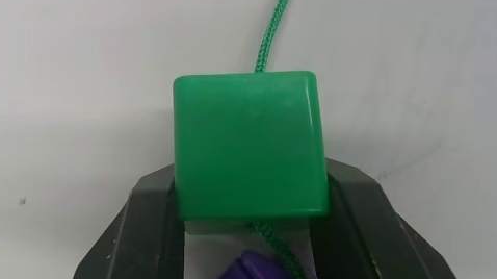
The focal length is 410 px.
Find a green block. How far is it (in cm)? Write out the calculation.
Pixel: (251, 160)
Opposite edges: (174, 155), (323, 148)
Size in the image = √((323 - 174)² + (155 - 148)²) = 149 px
Physical size ≈ 2.8 cm
Distance = focal length · physical size / size in the image = 410 · 2.8 / 149 = 7.7 cm
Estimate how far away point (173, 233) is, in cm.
7.1
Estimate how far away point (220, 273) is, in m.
0.10
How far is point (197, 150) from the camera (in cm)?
7.8
